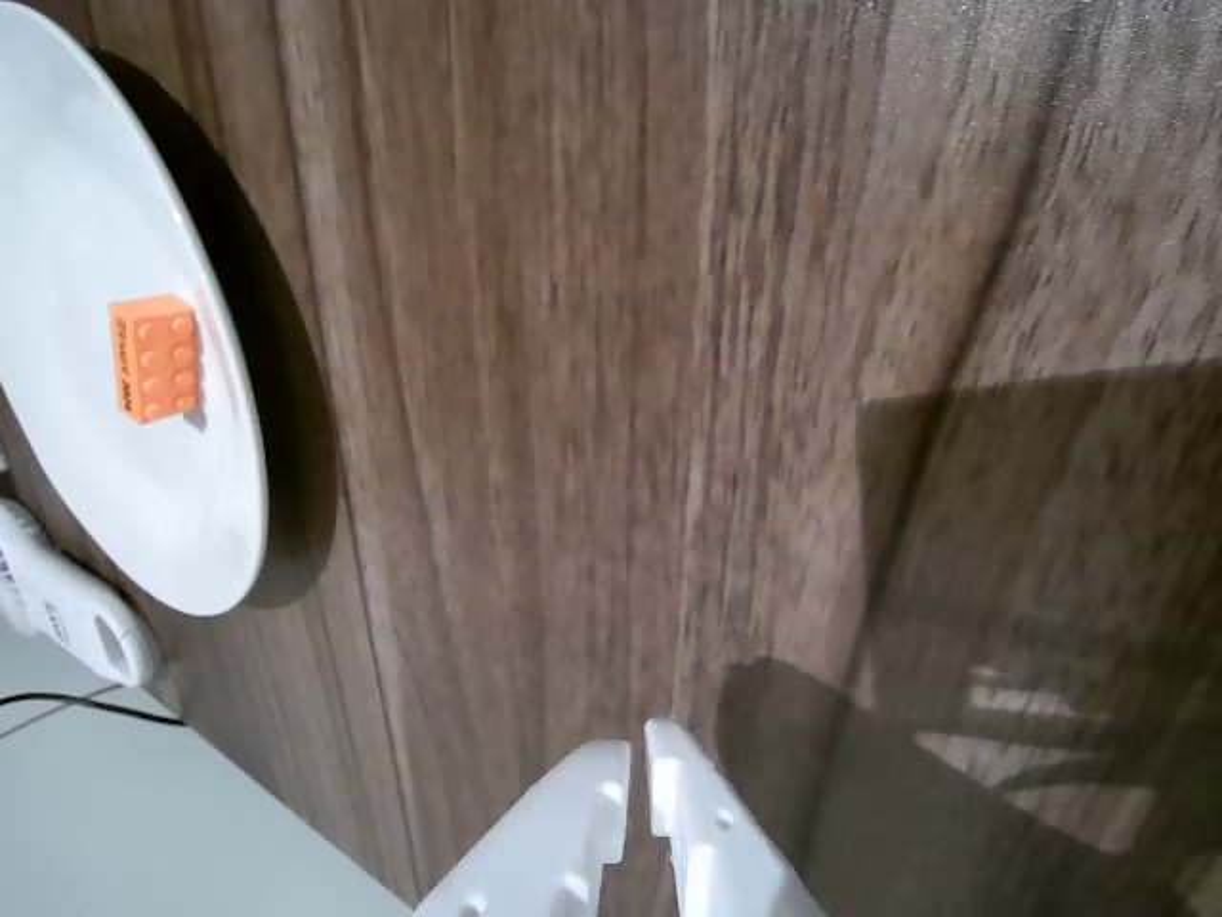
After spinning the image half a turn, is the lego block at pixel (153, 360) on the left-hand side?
no
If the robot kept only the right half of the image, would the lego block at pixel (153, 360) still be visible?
no
